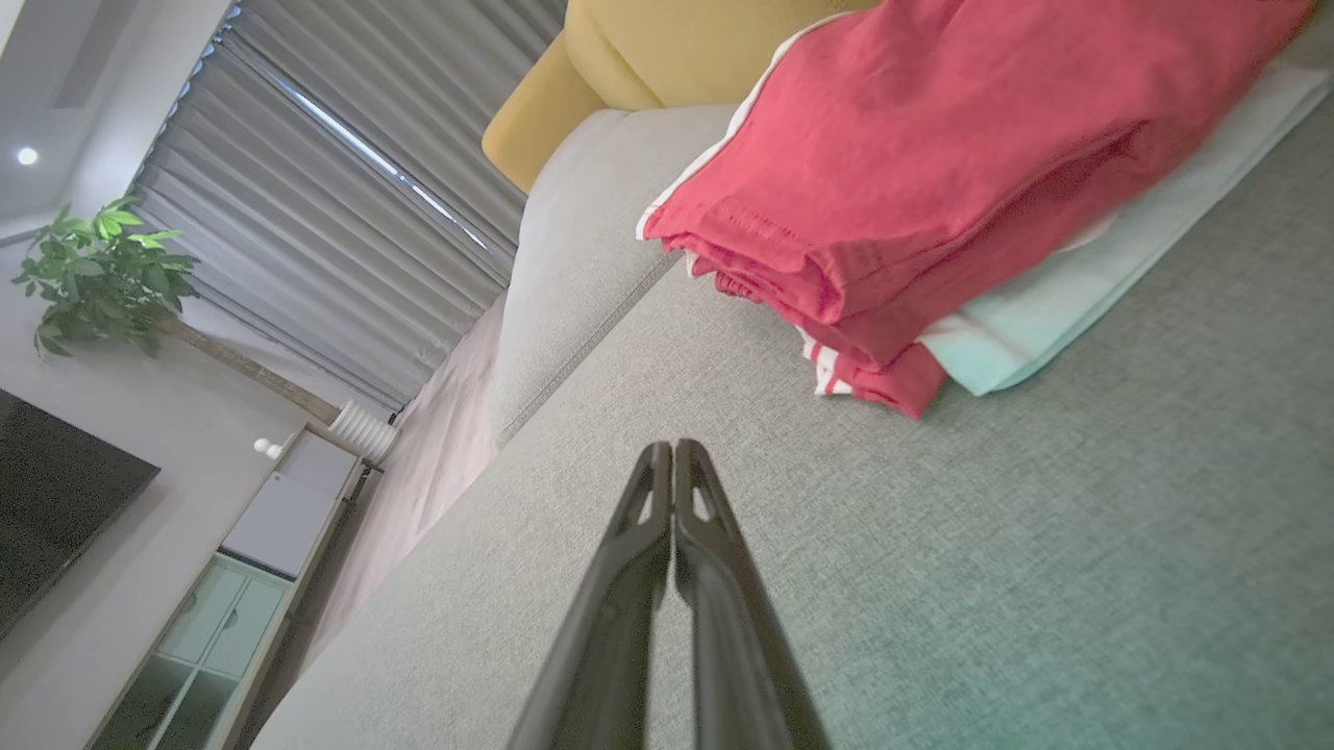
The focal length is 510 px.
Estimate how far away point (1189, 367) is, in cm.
11.8
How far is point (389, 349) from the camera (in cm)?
370.2
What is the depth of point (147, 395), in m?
2.514
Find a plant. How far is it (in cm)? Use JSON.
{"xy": [100, 271], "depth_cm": 235.2}
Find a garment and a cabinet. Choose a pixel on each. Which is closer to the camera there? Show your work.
Garment: at (938, 176), depth ≈ 13.9 cm
Cabinet: at (261, 553), depth ≈ 209.8 cm
Comparison: 13.9 < 209.8
Answer: garment
